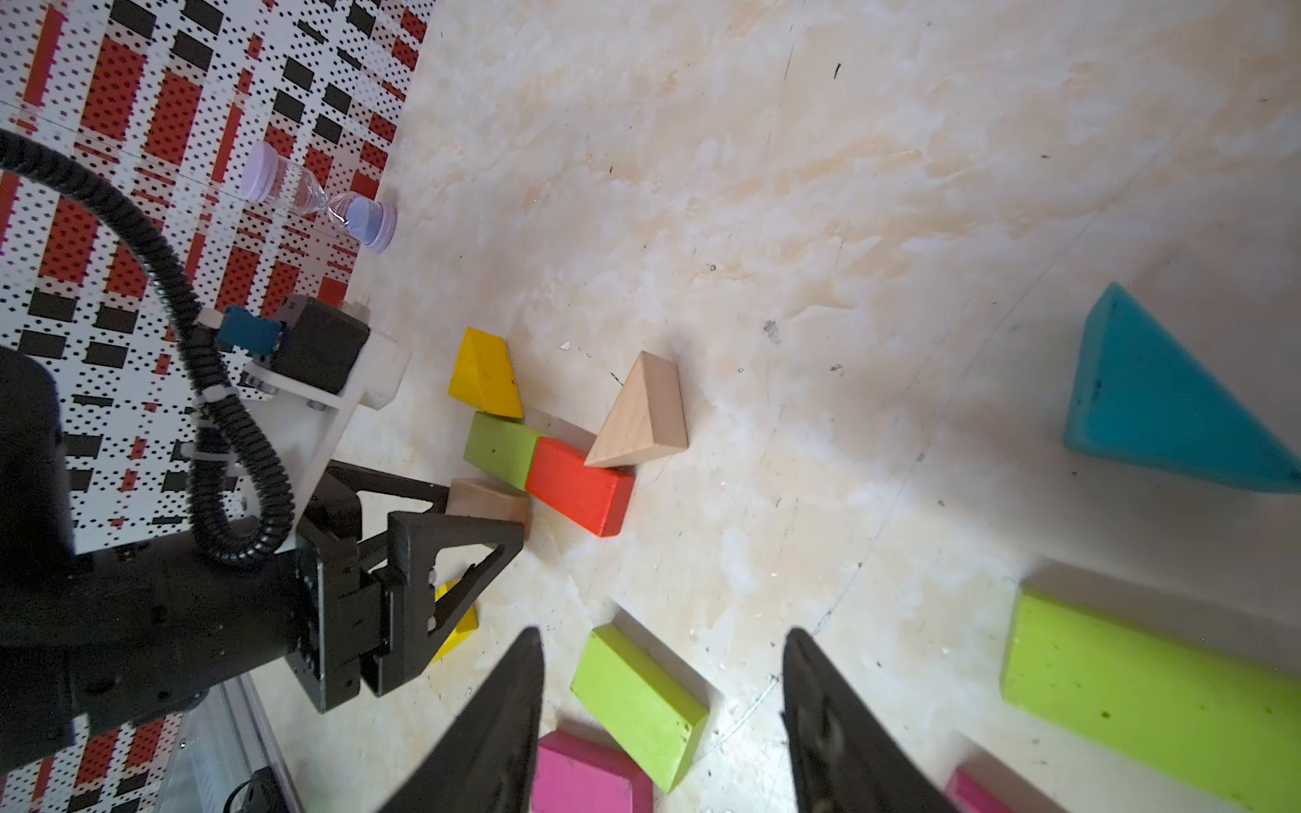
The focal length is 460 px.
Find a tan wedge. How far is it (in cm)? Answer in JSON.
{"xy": [644, 416], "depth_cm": 19.6}
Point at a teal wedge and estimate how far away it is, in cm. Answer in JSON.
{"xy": [1163, 416], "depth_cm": 11.1}
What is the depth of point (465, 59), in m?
0.40
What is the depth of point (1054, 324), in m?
0.15
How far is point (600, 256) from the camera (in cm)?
26.8
